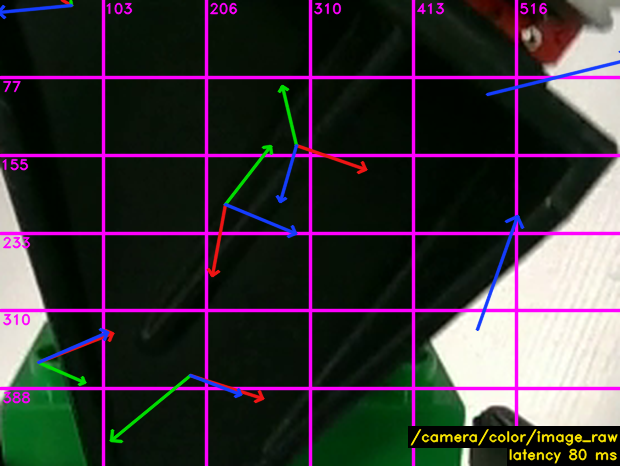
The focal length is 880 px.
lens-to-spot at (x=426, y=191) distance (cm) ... 9.3
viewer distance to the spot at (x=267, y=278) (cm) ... 9.7
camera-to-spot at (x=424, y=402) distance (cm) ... 11.6
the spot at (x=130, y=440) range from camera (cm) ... 10.4
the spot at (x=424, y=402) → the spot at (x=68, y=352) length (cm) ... 4.7
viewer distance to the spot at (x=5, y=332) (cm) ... 46.5
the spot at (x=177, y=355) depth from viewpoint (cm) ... 10.0
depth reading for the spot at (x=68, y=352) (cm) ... 9.9
